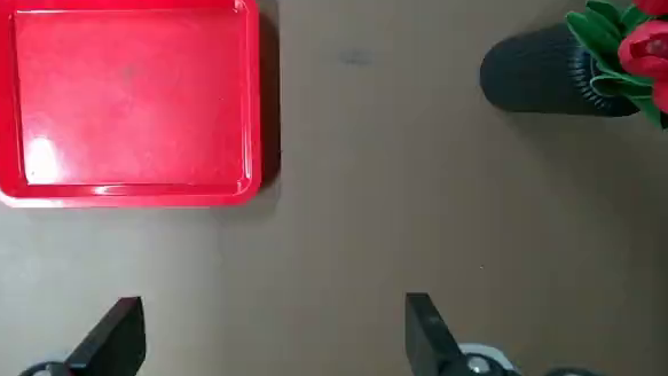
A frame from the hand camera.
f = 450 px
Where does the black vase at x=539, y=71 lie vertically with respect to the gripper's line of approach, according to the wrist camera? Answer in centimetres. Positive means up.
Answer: +9.2
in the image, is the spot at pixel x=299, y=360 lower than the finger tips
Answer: yes
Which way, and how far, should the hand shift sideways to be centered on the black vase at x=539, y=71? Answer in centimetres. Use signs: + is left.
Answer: -23.8
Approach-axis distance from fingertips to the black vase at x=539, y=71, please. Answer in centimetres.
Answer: 28.9
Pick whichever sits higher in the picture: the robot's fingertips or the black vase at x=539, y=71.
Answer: the black vase at x=539, y=71
